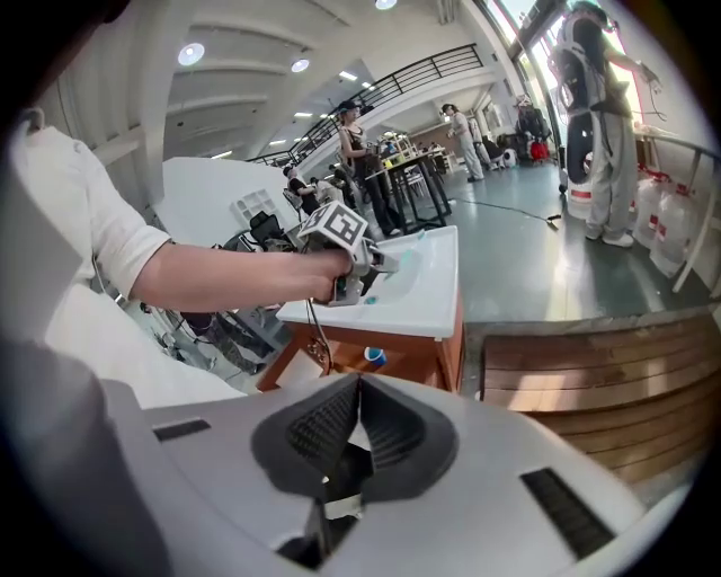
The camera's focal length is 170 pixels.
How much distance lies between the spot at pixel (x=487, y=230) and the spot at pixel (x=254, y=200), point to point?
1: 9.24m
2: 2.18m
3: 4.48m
3
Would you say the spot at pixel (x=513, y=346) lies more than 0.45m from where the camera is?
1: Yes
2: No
1
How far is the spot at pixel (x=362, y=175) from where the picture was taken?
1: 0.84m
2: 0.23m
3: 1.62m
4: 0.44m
3
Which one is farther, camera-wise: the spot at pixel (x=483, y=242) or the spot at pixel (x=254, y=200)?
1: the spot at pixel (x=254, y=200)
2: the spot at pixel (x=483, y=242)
1
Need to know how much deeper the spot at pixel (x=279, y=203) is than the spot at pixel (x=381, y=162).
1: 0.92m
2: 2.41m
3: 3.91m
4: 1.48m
2
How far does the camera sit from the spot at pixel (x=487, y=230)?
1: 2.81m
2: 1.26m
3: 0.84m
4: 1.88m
2
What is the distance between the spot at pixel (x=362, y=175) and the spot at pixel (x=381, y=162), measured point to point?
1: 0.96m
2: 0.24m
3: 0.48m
2
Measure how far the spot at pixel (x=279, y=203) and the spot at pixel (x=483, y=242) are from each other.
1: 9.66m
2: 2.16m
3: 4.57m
3
